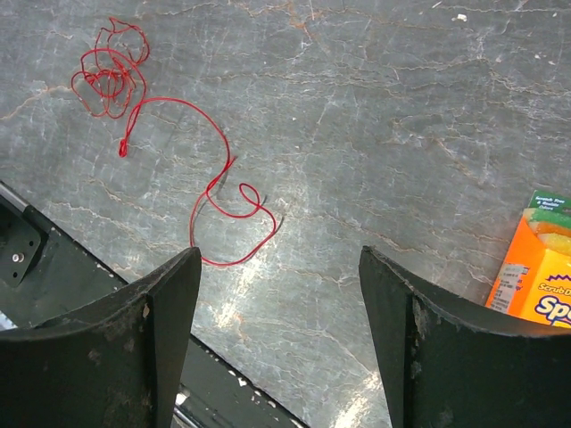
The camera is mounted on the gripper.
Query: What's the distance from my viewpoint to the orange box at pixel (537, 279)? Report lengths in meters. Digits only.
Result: 0.191
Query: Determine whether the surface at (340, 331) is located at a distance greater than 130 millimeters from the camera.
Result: yes
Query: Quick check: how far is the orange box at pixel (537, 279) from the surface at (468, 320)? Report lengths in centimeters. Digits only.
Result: 15.6
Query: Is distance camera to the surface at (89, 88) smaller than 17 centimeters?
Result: no
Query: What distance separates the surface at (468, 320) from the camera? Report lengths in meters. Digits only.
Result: 0.074
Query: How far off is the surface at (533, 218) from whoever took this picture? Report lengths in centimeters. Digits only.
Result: 23.1
